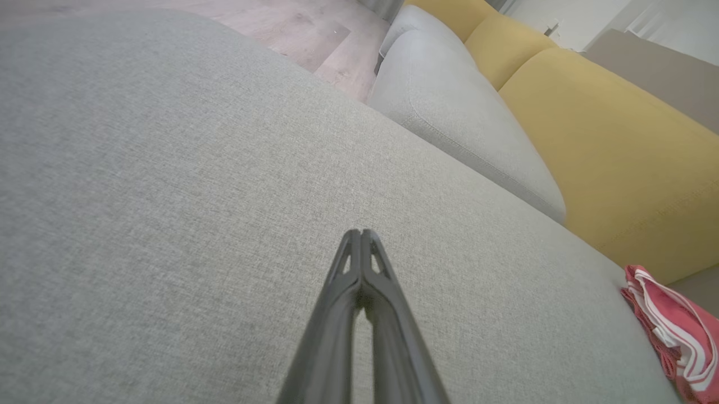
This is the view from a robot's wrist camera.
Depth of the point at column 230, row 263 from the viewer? Roughly 150 mm.
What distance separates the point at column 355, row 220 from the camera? Roughly 212 mm.
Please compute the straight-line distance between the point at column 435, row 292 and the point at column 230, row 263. Roughly 144 mm.
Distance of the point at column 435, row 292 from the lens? Roughly 207 mm.
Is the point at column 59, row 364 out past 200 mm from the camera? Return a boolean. False
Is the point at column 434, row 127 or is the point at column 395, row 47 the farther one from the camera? The point at column 395, row 47.
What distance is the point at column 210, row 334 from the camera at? Roughly 127 mm.
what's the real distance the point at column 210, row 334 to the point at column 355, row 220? Roughly 120 mm.
